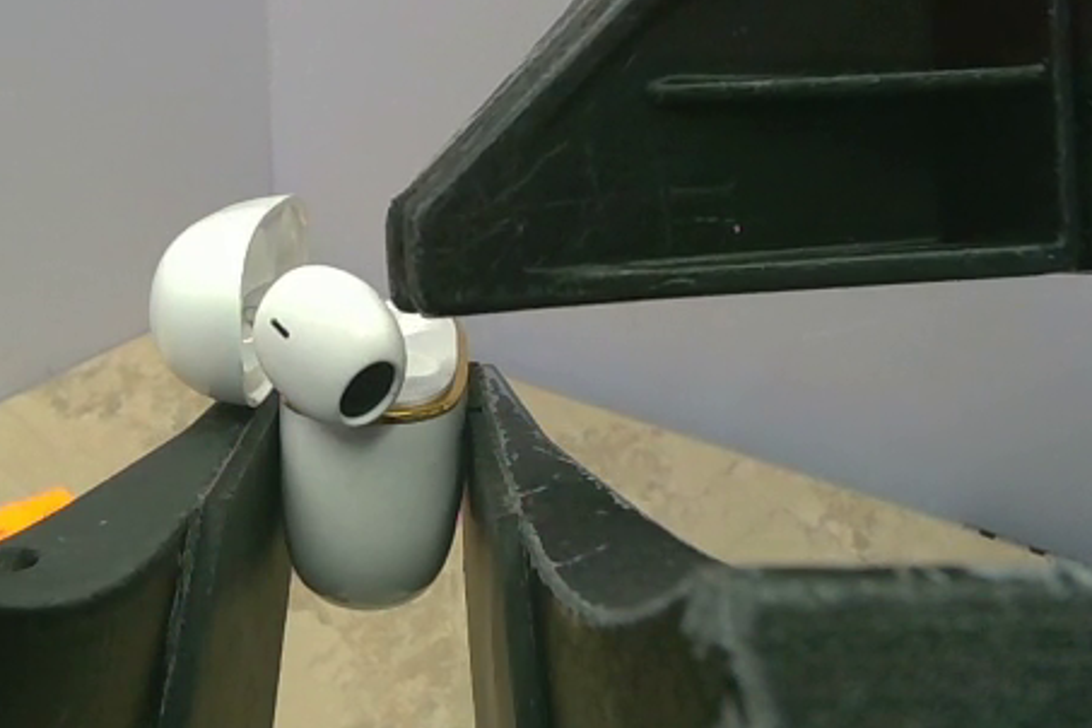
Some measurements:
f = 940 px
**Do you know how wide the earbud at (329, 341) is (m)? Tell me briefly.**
The earbud at (329, 341) has a width of 0.018 m.

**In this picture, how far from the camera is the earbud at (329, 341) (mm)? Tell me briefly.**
In camera coordinates, the earbud at (329, 341) has a depth of 101 mm.

